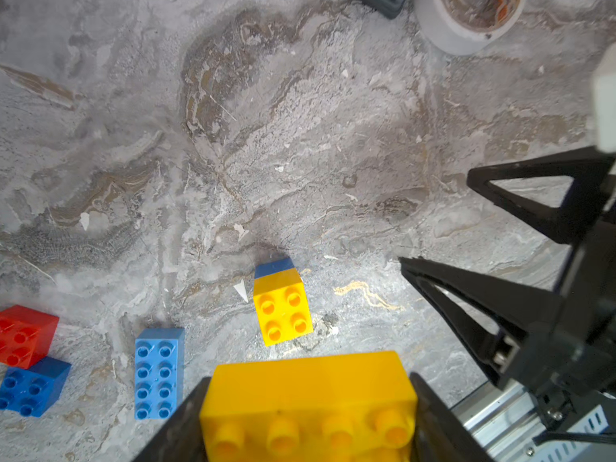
From this vantage point, how far off is the blue oblong brick at pixel 159,371? (in mm)

212 millimeters

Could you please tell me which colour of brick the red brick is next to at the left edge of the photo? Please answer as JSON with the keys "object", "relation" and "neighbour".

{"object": "red brick", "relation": "next to", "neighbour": "blue brick"}

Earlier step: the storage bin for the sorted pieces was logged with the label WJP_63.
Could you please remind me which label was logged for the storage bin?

The storage bin was logged with the label WJP_63.

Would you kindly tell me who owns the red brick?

The photo can't show that.

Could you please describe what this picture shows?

A gripper holds a yellow toy brick above a grey marbled surface with red, blue and yellow bricks on it, while black mechanical parts reach in from the right.

Estimate the distance from the camera to the dark blue square at pixel 31,387. (in mm)

199 millimeters

Estimate the distance from the camera to the yellow oblong brick at pixel 308,407. (in mm)

71 millimeters

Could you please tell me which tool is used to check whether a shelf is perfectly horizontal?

A spirit level.

